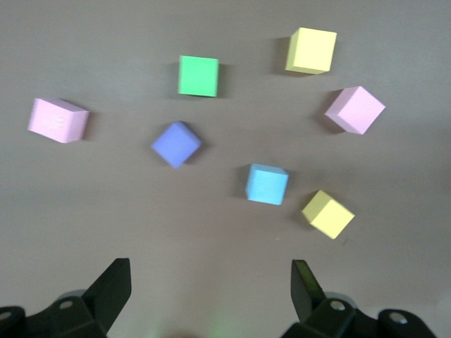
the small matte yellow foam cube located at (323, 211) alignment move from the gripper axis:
191mm right / 44mm down
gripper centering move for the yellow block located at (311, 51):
148mm right / 237mm up
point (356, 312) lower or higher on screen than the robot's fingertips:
lower
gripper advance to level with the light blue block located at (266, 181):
346mm
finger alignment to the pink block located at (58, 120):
286mm left / 126mm up
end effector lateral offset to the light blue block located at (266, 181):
82mm right
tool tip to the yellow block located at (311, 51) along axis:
308mm
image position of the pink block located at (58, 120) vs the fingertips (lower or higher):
higher
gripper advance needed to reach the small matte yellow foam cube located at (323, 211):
351mm
